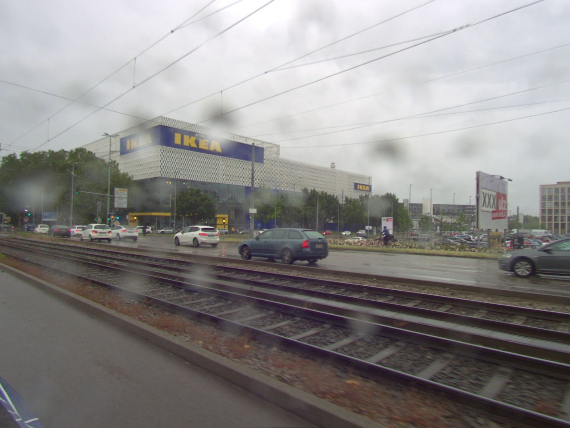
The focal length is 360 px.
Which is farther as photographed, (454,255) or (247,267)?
(454,255)

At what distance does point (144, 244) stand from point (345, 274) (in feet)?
95.1

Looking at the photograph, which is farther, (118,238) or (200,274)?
(118,238)

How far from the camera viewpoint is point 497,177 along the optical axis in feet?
92.9

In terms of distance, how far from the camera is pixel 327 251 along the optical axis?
42.8ft

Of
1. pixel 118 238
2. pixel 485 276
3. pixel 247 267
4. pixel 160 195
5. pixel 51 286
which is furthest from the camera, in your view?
pixel 160 195

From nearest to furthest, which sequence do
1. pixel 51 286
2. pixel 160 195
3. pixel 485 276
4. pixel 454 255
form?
1. pixel 51 286
2. pixel 485 276
3. pixel 454 255
4. pixel 160 195

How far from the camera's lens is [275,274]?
12.7 metres

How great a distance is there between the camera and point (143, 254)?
20.9 m

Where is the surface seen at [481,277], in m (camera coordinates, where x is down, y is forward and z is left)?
(2.13, 12.30, -6.77)

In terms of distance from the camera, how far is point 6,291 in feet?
26.0

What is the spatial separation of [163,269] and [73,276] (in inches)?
132

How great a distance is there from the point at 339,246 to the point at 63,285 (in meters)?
9.07

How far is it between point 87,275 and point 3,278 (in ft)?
11.5

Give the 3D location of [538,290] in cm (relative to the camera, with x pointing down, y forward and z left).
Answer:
(240, 1157, -822)

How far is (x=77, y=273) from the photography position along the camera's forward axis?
13.7m

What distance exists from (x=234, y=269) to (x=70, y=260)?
940 cm

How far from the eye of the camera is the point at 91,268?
13852mm

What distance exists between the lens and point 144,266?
16288 mm

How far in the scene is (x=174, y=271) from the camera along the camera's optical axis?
1452 centimetres

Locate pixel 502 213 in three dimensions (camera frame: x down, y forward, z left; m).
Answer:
(0.00, 30.67, -18.73)

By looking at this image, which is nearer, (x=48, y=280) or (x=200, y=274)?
(x=48, y=280)

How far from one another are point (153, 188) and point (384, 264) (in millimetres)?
37466
